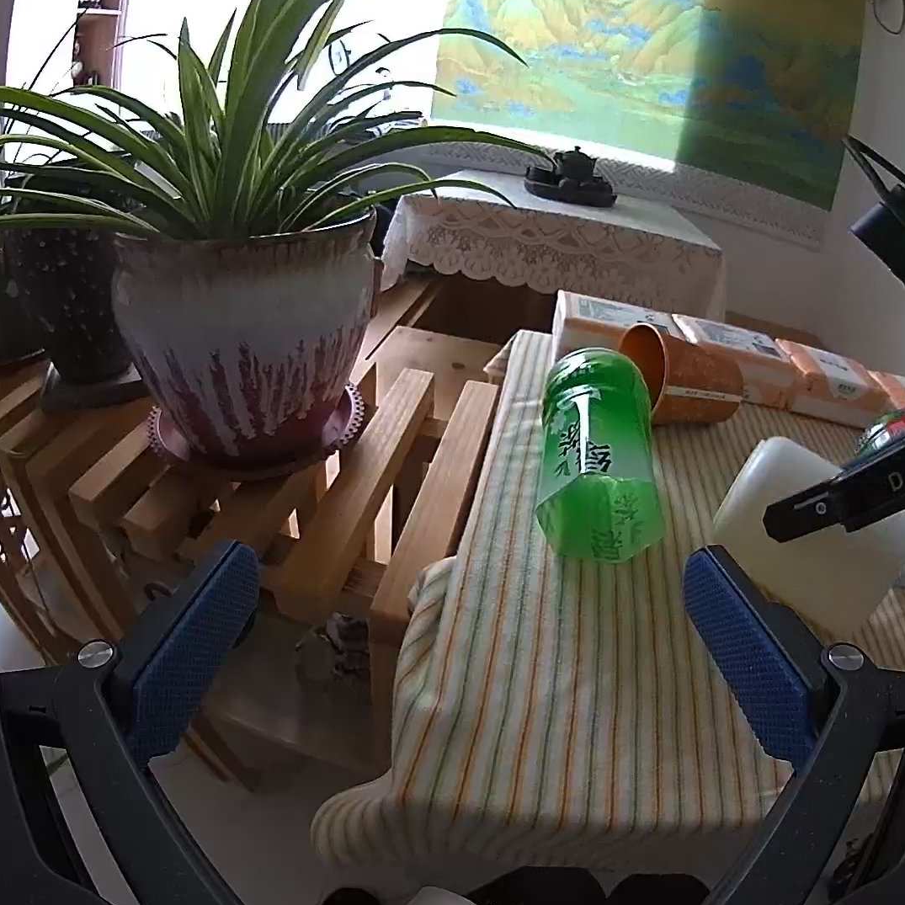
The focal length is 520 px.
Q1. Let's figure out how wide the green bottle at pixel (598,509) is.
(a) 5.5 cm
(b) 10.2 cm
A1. a

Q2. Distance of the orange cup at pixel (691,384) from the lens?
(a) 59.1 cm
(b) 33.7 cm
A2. b

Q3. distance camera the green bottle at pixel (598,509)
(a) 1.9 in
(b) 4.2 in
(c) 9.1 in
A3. c

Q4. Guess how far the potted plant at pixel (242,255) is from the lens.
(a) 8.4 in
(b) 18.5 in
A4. a

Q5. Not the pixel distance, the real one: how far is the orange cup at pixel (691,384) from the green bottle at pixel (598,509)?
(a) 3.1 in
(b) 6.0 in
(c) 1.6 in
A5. b

